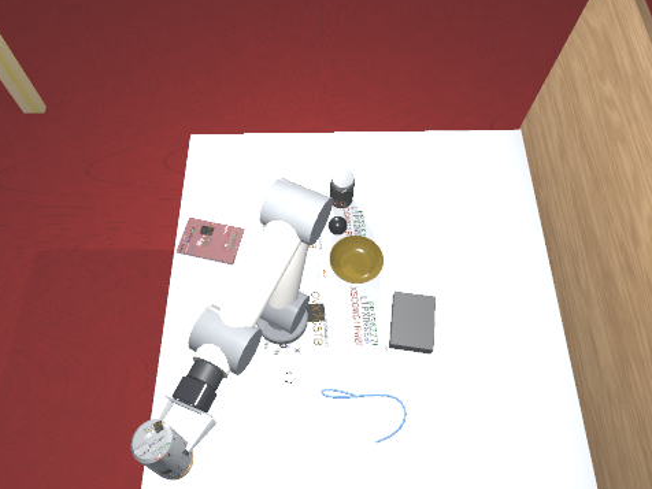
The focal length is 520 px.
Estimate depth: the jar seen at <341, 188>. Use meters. approx. 1.53 m
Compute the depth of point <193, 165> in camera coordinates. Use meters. approx. 1.70 m
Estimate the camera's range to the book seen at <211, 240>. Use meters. approx. 1.55 m
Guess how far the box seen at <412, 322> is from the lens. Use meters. approx. 1.42 m
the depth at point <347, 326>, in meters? approx. 1.45 m
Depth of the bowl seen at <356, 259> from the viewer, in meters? approx. 1.55 m
